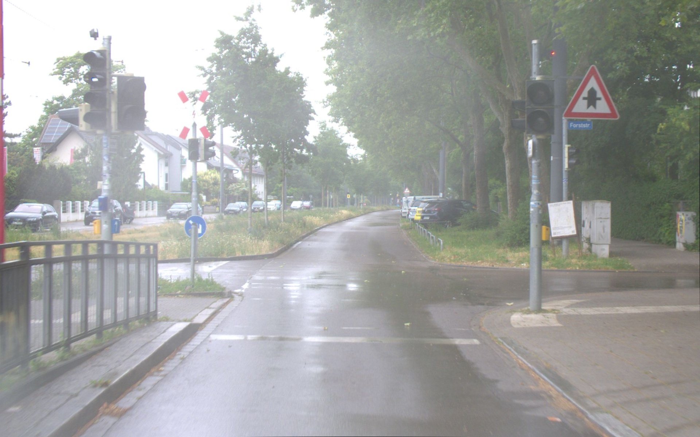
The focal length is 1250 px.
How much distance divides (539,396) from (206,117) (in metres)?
22.6

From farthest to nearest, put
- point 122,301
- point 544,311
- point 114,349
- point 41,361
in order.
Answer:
point 544,311 → point 122,301 → point 114,349 → point 41,361

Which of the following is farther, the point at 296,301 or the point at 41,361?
the point at 296,301

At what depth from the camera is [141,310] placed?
13573 mm

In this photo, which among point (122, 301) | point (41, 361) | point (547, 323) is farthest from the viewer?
point (547, 323)

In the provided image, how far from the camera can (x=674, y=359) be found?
38.4 ft

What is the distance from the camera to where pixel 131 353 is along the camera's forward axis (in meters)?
11.1

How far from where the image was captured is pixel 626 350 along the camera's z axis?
12566mm

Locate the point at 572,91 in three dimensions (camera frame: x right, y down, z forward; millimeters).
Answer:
(3068, -1659, 17060)

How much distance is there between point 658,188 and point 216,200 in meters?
14.8

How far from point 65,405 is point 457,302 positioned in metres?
11.0

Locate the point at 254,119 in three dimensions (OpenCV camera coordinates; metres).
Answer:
(-2.80, -2.82, 37.59)

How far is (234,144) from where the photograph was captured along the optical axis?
31.8 m

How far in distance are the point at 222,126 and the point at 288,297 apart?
4.65 metres

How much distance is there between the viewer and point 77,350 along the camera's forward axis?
10364 millimetres

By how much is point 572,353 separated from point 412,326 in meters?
3.36

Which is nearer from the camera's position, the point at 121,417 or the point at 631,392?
the point at 121,417

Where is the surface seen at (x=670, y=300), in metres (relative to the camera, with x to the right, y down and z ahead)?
(4.71, 1.26, 18.20)

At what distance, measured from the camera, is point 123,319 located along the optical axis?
493 inches

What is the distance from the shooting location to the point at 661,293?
19.9m

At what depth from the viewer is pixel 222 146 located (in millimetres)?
31877

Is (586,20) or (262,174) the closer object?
(586,20)

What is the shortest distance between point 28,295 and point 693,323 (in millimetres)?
8844
